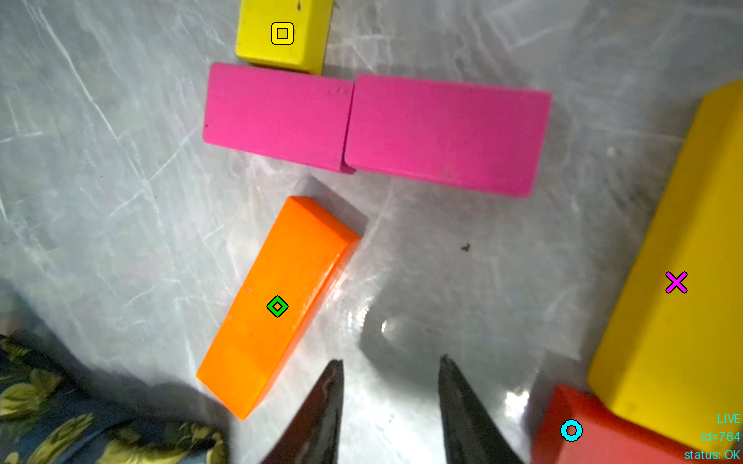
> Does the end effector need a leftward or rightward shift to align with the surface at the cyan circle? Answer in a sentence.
To bring the tool in line with the surface at the cyan circle, nudge it right.
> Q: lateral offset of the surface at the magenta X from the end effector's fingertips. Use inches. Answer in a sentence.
Centering the tool tip on the surface at the magenta X calls for a sideways translation of 3 inches to the right.
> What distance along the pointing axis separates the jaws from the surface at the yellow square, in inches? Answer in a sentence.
In the pointing direction, the distance still to close between the jaws and the surface at the yellow square is 2 inches.
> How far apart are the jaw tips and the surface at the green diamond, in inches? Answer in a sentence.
The gap from the gripper tips to the surface at the green diamond is around 2 inches.
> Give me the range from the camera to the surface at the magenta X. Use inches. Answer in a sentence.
Along the camera's viewing axis, the surface at the magenta X is 3 inches out.
